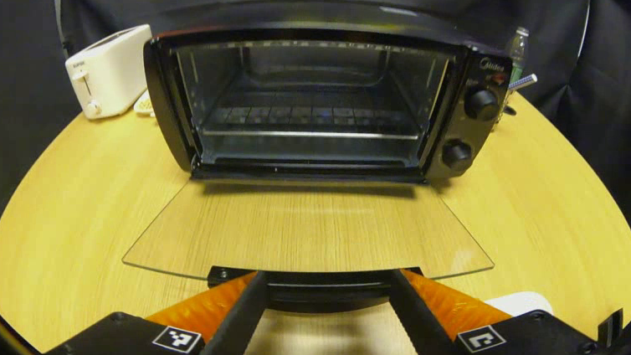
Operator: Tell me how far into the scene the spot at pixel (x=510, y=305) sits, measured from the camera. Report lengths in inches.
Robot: 7.3 inches.
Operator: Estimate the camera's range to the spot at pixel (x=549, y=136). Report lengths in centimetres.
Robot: 40.6 centimetres.
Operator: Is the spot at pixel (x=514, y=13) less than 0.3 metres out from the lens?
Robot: No.
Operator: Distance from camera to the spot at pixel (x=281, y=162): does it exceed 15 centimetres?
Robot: Yes.
